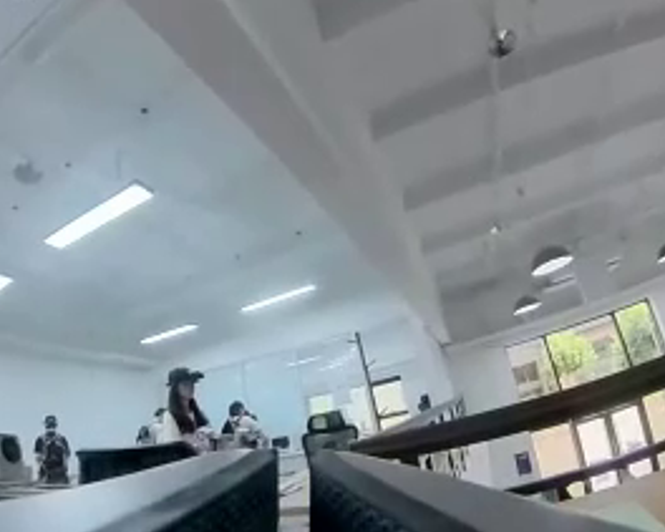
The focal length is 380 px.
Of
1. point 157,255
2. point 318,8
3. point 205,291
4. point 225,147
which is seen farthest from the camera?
point 205,291

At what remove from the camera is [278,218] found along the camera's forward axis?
5214mm

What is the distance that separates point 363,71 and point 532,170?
10.263 ft

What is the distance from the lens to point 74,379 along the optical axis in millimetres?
5876

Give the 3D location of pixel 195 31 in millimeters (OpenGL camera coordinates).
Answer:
(-405, 718, -1010)

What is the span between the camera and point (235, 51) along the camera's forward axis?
3.673ft

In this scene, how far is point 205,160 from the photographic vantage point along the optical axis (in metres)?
3.80

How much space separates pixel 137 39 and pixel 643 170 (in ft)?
24.09

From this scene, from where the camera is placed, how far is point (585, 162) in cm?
524.3

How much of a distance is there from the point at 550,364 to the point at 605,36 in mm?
6182

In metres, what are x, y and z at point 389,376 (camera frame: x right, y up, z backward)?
(1.081, -2.079, -7.029)

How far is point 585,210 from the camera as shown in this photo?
6436mm

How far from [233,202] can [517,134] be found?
3.72 metres

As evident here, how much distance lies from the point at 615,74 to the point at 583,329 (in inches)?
209.29

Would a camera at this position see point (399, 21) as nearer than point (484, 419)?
No

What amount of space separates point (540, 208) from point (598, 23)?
10.771 ft

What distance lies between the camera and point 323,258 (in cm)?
664.0

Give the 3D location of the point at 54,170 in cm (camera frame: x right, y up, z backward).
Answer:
(-277.3, 98.0, -320.1)

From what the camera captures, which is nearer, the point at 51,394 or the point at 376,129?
the point at 376,129

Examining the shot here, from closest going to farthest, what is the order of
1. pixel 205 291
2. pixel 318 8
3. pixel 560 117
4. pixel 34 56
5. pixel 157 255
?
pixel 34 56, pixel 318 8, pixel 560 117, pixel 157 255, pixel 205 291

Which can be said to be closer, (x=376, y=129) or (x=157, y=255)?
(x=376, y=129)

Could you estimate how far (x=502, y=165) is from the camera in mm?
4959

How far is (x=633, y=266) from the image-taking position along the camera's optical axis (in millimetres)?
6643
